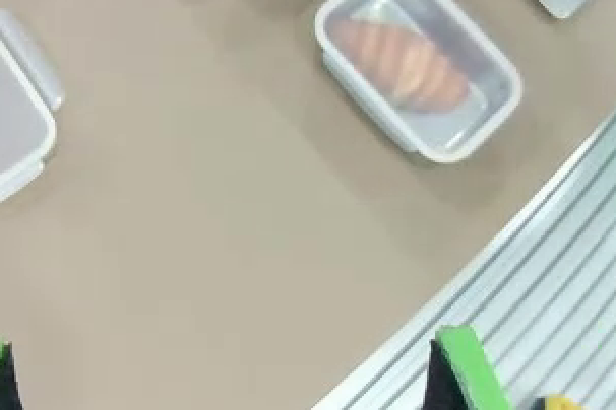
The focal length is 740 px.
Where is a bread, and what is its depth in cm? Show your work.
Location: (397, 57)
Edges: (352, 18), (451, 109)
Size in pixels = √((451 - 352)² + (109 - 18)²) = 134 px
Physical size ≈ 13.4 cm
Distance = focal length · physical size / size in pixels = 740 · 13.4 / 134 = 74.0 cm
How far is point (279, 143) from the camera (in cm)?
69.3
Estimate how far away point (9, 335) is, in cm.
63.0
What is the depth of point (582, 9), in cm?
75.8
